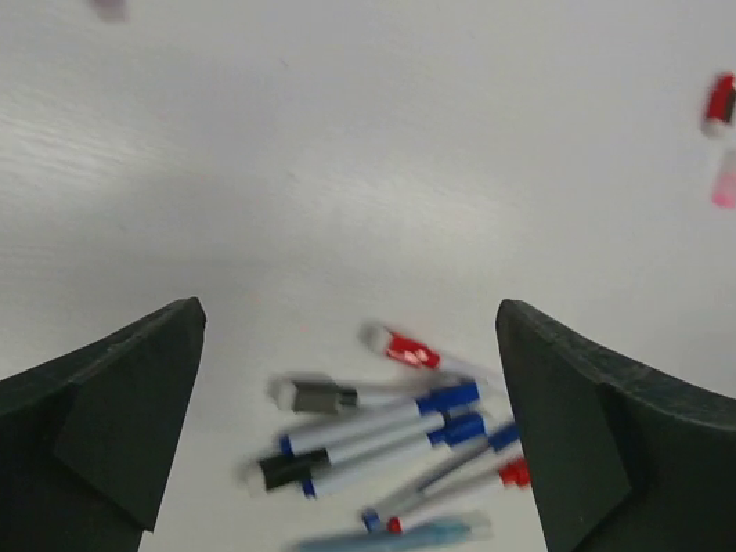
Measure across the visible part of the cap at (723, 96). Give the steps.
Physical size ≈ 4.2 cm
Edges: (713, 135), (730, 72)
Size in pixels = √((730 - 713)² + (135 - 72)²) = 65 px
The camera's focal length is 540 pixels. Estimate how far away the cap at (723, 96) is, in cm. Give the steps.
Distance = focal length · physical size / size in pixels = 540 · 4.2 / 65 = 34.9 cm
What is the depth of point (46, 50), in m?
0.213
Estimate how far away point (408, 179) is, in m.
0.280
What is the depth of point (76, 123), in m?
0.220
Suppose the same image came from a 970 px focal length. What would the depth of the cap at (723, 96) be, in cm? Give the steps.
Distance = focal length · physical size / size in pixels = 970 · 4.2 / 65 = 62.7 cm
